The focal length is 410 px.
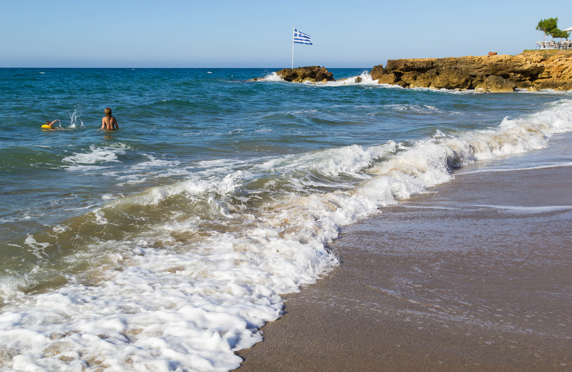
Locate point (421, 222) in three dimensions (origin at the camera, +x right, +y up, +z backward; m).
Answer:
(1.59, -0.43, -4.75)

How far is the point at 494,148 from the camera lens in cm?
959

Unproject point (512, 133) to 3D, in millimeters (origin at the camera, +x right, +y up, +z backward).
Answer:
(5974, 1385, -10703)

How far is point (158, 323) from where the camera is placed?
2645 millimetres

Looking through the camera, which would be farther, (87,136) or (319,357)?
(87,136)

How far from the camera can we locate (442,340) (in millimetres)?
2475

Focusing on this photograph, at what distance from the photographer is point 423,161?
24.9ft

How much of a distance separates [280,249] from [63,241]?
2.27 meters

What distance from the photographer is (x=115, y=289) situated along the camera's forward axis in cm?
317

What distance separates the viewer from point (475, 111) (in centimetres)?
1989

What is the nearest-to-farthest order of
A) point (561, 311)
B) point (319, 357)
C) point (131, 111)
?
point (319, 357) → point (561, 311) → point (131, 111)

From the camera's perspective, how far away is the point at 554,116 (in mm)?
13852

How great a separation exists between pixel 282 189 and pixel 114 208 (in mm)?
2434

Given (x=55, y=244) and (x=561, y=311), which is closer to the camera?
(x=561, y=311)

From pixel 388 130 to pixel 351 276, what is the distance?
434 inches

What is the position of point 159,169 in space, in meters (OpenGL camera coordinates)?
(-2.46, 0.32, -7.89)

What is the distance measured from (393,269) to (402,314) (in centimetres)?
77

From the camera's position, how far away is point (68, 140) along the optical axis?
10914 millimetres

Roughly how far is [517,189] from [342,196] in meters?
2.70

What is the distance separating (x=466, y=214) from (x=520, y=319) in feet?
7.99

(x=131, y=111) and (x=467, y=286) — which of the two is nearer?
(x=467, y=286)

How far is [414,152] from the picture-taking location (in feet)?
26.9

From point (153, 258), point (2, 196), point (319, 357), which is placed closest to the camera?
point (319, 357)
